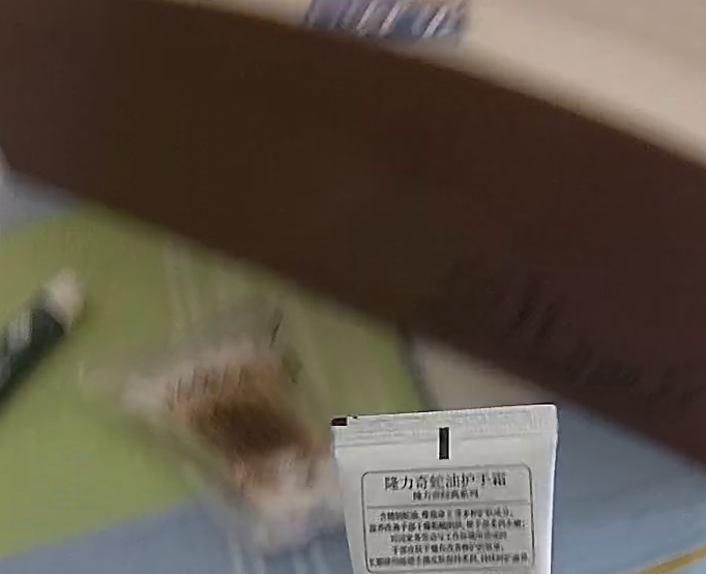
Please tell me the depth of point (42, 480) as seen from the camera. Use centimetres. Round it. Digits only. 24
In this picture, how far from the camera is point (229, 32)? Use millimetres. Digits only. 216
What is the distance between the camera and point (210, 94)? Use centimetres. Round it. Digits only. 24
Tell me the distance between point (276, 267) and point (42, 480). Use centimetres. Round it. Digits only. 11
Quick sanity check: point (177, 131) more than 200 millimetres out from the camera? Yes.
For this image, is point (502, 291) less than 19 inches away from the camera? Yes.
